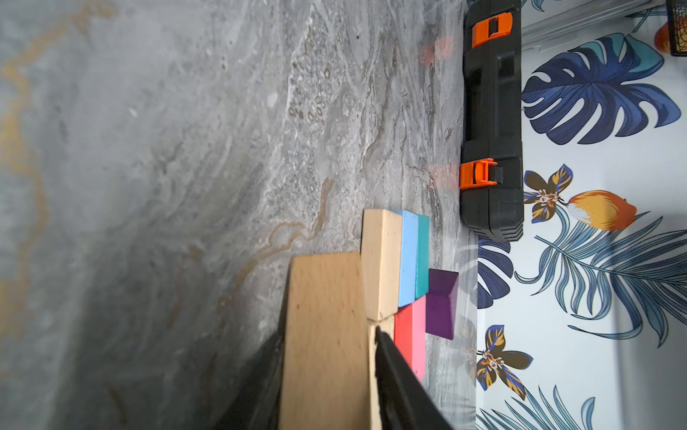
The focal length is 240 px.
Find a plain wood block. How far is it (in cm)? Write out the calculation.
Position in the image: (325, 382)
Edges: (284, 341), (367, 341)
Apparent size = 367 - 284 = 83 px
Actual size ~ 3.0 cm
Distance from the camera = focal length * actual size / apparent size = 240 * 3.0 / 83 = 8.7 cm
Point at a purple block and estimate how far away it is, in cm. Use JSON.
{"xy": [440, 318], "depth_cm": 21.2}
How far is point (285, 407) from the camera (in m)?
0.076
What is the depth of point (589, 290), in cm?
47.5
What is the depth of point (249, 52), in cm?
8.4
